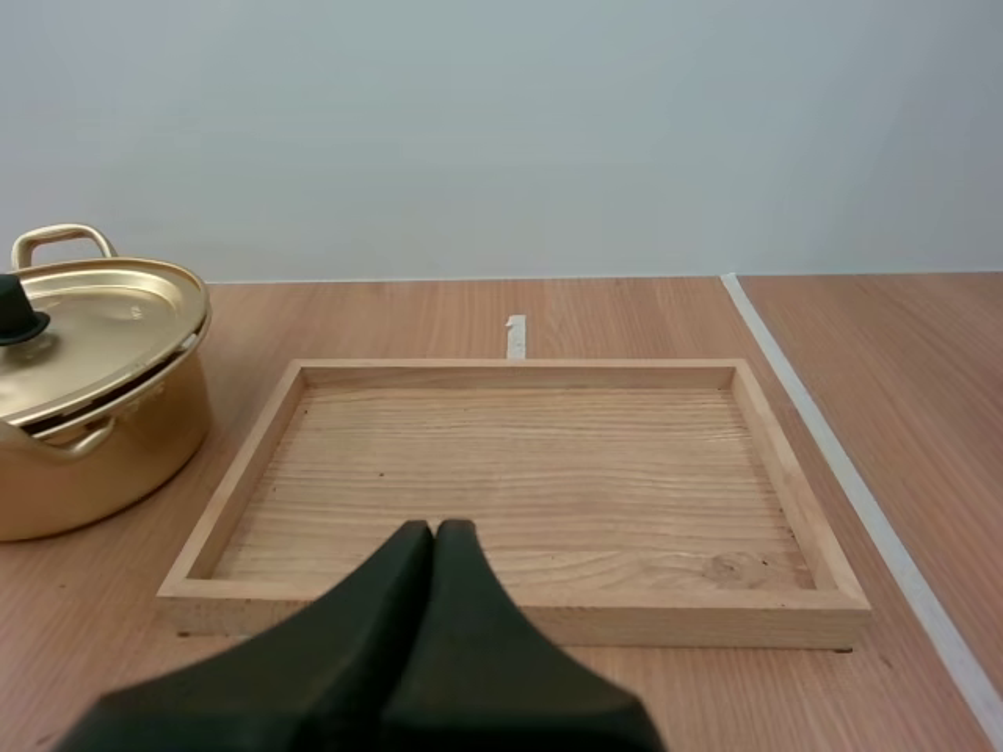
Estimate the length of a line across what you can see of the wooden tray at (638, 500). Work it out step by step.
True span ≈ 25.9 cm
Edge pixels: (213, 497), (818, 504)
Apparent span = √((818 - 213)² + (504 - 497)²) = 605 px
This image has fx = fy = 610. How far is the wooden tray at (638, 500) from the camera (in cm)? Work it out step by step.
Distance from the camera = focal length · true span / apparent span = 610 · 25.9 / 605 = 26.1 cm
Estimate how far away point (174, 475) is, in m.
0.31
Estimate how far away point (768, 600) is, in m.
0.22
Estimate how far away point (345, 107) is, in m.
0.41
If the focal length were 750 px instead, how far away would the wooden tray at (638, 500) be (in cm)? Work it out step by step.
Distance from the camera = focal length · true span / apparent span = 750 · 25.9 / 605 = 32.1 cm
